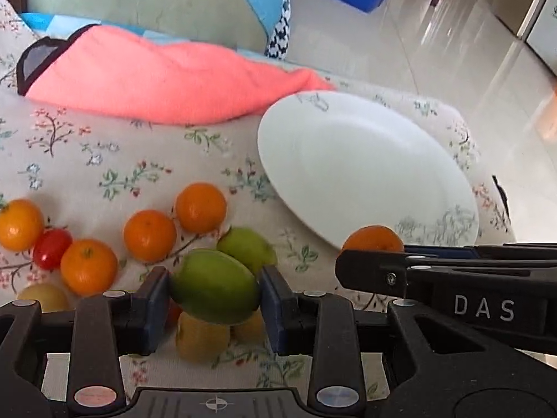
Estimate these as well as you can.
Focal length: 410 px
estimated width of the green fruit near (212, 287):
30 mm
the small orange fruit near (18, 224) or the pink towel in front:
the small orange fruit
direct distance the pink towel near (111, 72)–the green fruit near (212, 287):
251 mm
